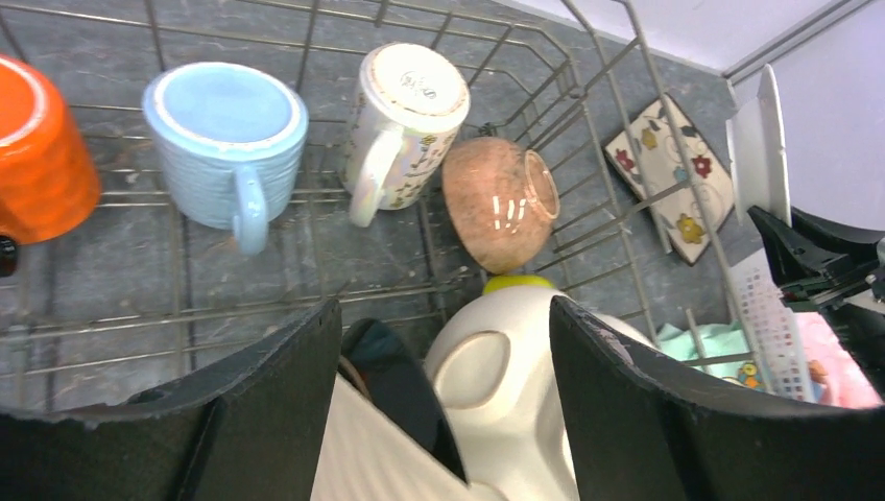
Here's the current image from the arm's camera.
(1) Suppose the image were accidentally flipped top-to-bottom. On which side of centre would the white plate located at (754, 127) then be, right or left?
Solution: right
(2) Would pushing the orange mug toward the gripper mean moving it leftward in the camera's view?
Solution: no
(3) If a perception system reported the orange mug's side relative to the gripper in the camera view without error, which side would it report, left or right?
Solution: left
